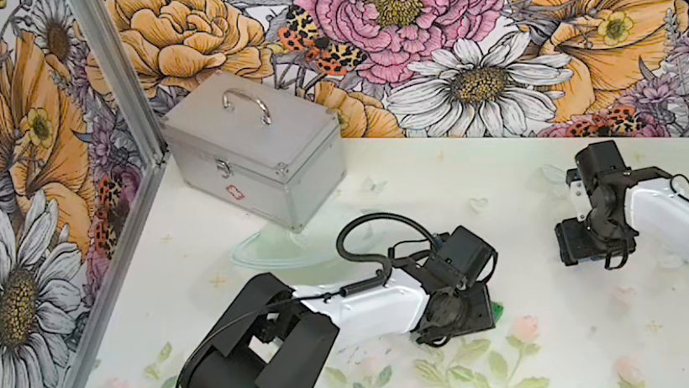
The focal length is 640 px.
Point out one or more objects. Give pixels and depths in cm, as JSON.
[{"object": "silver metal case", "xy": [270, 148], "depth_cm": 103.2}]
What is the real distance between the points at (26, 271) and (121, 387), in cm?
21.0
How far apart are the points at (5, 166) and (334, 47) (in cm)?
52.2
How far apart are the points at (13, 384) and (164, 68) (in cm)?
56.7
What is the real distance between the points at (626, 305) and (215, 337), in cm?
68.2
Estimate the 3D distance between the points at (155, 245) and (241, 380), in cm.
66.4
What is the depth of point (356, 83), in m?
1.168
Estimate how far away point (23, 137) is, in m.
0.884
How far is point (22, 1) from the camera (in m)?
0.880
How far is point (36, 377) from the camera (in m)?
0.910
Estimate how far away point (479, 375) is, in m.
0.936
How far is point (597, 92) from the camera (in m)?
1.190
